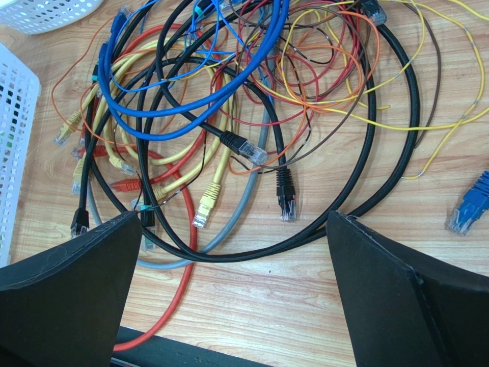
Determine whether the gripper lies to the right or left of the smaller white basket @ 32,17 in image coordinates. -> right
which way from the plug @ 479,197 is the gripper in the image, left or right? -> left
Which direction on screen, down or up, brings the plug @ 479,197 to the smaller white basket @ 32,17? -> up
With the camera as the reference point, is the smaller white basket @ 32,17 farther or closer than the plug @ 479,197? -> farther
